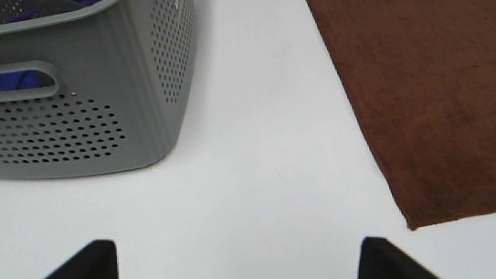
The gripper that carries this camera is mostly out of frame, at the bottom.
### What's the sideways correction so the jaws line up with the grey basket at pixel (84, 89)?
Left: 0.122 m

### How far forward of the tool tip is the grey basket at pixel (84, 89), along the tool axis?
Roughly 0.268 m

